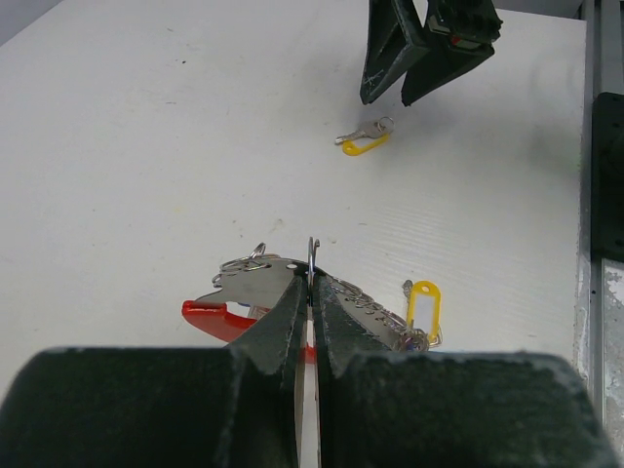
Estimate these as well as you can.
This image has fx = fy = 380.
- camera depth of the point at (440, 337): 0.267 m.
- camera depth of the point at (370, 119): 0.389 m.
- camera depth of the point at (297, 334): 0.090 m.
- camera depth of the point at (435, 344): 0.264 m.
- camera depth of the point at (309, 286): 0.134 m.
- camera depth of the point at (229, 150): 0.376 m.
